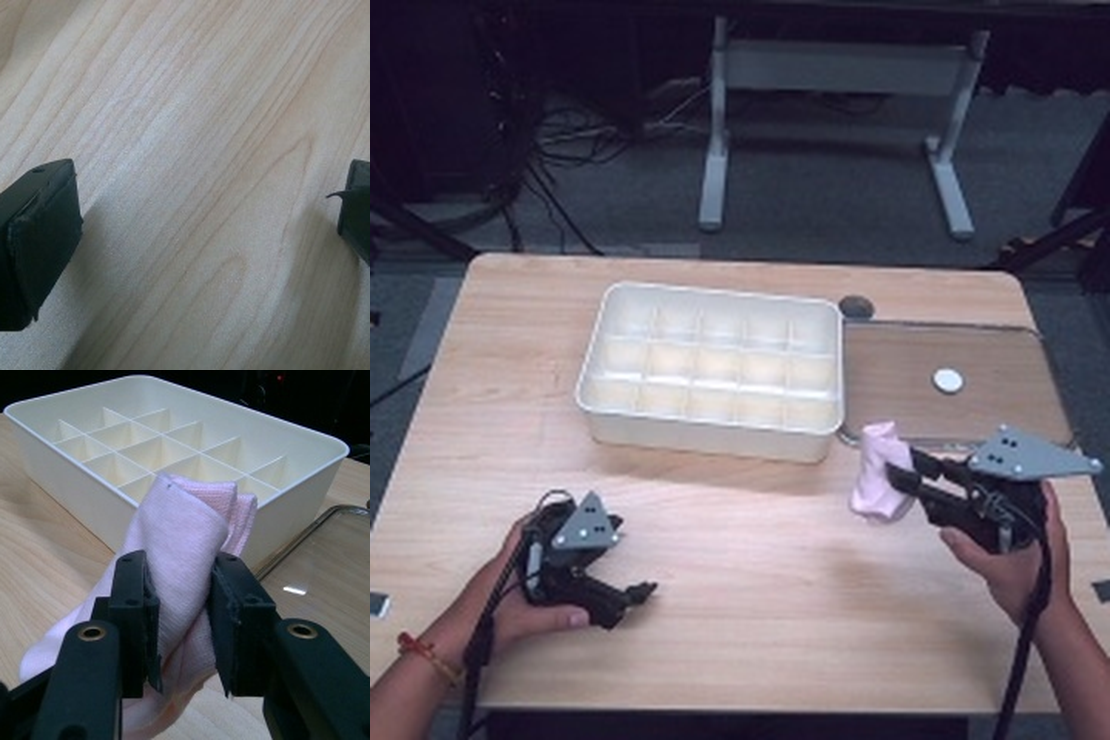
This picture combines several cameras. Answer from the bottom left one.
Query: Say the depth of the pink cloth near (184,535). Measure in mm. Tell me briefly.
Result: The estimated depth of the pink cloth near (184,535) from the camera is 91 millimeters.
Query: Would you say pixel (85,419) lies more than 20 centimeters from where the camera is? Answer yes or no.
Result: Yes
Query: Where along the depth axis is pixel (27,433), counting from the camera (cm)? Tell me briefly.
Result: Pixel (27,433) is at a depth of 30.2 centimeters.
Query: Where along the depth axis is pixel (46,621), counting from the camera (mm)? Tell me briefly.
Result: From the viewpoint of this photo, pixel (46,621) is 234 millimeters away.
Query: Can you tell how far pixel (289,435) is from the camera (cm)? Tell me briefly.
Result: Pixel (289,435) lies at roughly 33.1 centimeters from the camera.
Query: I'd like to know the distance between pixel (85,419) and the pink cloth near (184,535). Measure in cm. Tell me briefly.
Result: The estimated distance from the pink cloth near (184,535) to pixel (85,419) is 37.8 centimeters.
